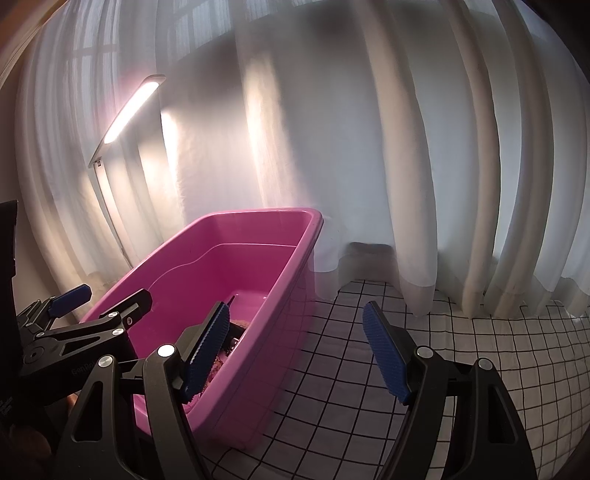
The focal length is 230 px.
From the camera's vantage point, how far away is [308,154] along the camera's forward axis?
0.319 meters

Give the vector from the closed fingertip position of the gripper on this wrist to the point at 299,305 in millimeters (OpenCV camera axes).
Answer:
(3, 36, 172)

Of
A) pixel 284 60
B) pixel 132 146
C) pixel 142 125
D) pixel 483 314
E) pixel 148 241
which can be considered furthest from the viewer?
pixel 148 241

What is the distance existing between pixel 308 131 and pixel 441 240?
0.309m

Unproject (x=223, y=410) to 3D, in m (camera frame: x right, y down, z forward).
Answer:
(-0.048, 0.104, 0.118)

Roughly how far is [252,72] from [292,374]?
0.471 m

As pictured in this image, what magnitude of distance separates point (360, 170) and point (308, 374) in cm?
35.4

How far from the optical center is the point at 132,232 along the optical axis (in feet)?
1.715

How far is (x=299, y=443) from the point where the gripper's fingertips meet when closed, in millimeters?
228

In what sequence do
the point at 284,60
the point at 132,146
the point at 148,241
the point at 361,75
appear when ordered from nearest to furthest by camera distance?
the point at 284,60, the point at 361,75, the point at 132,146, the point at 148,241

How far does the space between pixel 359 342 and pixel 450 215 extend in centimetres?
27.4

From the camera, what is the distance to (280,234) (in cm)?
39.5

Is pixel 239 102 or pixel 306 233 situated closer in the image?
pixel 306 233

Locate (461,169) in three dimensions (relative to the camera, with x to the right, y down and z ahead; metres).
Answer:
(0.259, -0.129, 0.271)

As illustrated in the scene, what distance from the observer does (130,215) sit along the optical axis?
0.512 meters

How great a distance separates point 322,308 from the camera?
1.402 ft

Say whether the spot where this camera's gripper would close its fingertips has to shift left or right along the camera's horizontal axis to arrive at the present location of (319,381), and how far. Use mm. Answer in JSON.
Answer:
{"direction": "right", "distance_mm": 32}

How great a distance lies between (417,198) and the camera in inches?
10.68

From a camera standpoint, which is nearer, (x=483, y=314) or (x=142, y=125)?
(x=483, y=314)

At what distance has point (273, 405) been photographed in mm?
255

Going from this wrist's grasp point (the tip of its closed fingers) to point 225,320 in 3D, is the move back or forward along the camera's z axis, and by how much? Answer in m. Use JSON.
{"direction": "back", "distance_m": 0.022}

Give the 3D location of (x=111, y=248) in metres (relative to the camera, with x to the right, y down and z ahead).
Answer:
(-0.508, -0.009, 0.468)

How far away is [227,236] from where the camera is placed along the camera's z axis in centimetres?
43.3

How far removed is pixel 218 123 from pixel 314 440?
0.571 m

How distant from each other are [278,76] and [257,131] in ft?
0.349

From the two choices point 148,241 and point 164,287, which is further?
point 148,241

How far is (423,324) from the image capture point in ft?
1.134
